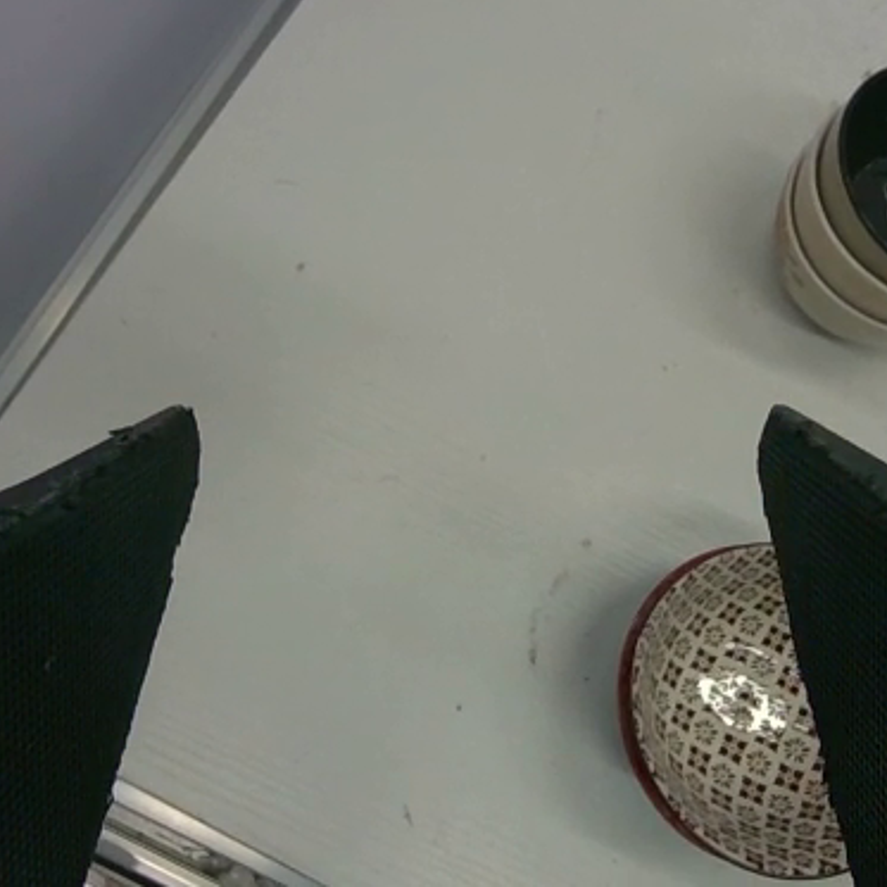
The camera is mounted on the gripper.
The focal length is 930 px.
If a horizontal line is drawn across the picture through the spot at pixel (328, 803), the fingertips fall above it.
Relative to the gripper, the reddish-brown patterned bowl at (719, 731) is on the right.
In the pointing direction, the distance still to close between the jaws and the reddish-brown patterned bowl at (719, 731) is 4cm.
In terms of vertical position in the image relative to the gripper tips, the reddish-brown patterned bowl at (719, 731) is further down.
